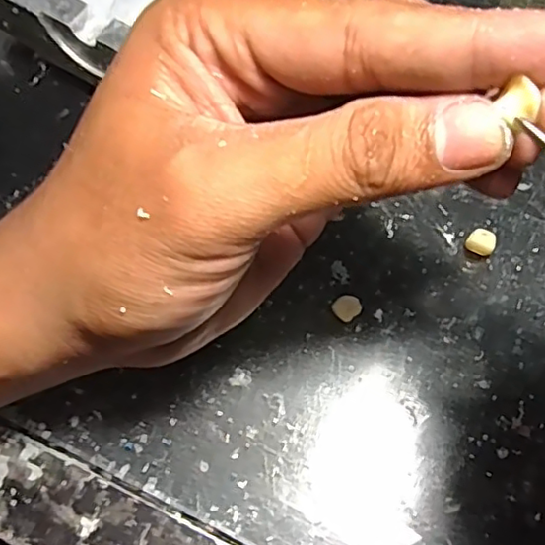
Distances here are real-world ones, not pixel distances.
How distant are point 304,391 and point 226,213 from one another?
0.113 metres

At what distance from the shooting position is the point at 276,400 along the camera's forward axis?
22.3 cm

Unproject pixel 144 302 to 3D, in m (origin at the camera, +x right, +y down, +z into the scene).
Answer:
(-0.028, 0.008, 0.142)

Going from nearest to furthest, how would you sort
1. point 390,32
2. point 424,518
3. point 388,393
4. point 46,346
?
point 390,32, point 46,346, point 424,518, point 388,393

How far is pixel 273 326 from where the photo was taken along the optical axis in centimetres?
23.5

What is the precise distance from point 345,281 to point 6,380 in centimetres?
12.6

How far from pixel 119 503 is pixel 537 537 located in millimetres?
147

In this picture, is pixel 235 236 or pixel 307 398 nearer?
pixel 235 236

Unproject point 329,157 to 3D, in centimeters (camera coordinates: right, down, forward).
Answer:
(1.3, -2.3, 12.9)

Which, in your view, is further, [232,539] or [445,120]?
[232,539]

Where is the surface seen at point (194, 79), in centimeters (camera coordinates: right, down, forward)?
(-1.6, -4.2, 14.4)

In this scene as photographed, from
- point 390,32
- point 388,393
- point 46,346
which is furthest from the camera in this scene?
point 388,393

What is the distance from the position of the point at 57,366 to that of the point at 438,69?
12.1 centimetres

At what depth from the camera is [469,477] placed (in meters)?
0.207

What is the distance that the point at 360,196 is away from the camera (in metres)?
0.133

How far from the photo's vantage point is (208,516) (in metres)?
0.208

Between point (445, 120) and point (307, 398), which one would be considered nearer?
point (445, 120)

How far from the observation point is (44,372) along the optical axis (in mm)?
170

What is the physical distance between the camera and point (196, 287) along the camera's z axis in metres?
0.142

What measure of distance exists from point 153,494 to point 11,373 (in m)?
0.074

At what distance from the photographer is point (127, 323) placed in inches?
5.77

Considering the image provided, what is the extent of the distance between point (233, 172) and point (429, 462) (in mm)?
138

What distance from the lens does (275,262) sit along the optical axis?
18.8cm
